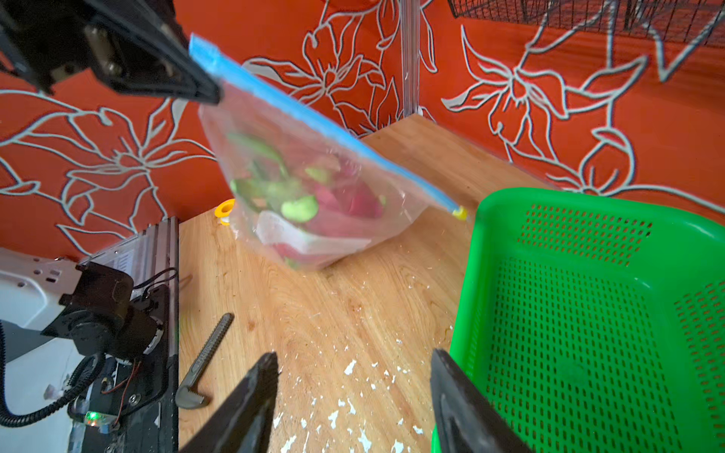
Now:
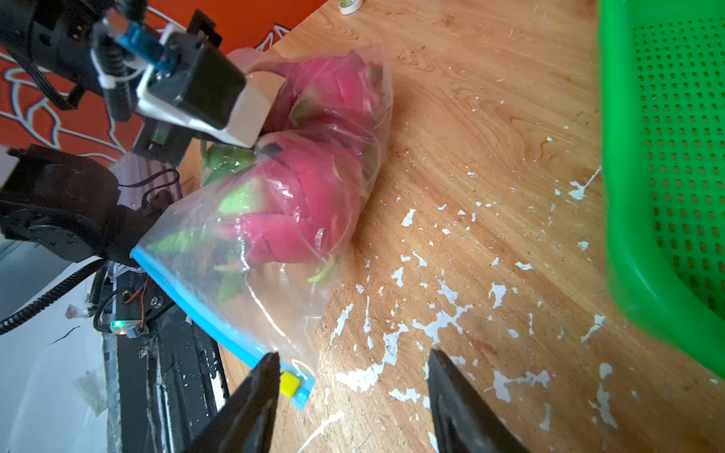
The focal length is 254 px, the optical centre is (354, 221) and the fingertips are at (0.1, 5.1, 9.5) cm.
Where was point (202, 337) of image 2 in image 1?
[165, 442]
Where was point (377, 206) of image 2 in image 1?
[330, 350]
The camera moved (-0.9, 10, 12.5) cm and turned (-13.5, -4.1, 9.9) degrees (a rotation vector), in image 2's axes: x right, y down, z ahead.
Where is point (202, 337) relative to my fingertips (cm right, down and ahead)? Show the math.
Match in image 1: (165, 442)
Lens distortion: small, but non-square pixels can throw off triangulation
Estimated depth ≈ 27.4 cm
Right of the camera ≈ -16.5 cm
Down from the camera ≈ 11.8 cm
From the fingertips = (right, down, depth) - fingertips = (-16.5, 11.8, 27.4) - (0.1, 5.1, 9.5) = (-16.6, 6.7, 17.9) cm
Would the fingertips close on that exact spot? no
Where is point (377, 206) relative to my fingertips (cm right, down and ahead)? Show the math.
Match in image 1: (330, 350)
Lens distortion: small, but non-square pixels can throw off triangulation
Estimated depth ≈ 27.3 cm
Right of the camera ≈ 2.4 cm
Down from the camera ≈ -1.4 cm
From the fingertips = (right, down, depth) - fingertips = (2.4, -1.4, 27.3) - (0.1, 5.1, 9.5) = (2.3, -6.5, 17.8) cm
Would the fingertips close on that exact spot? no
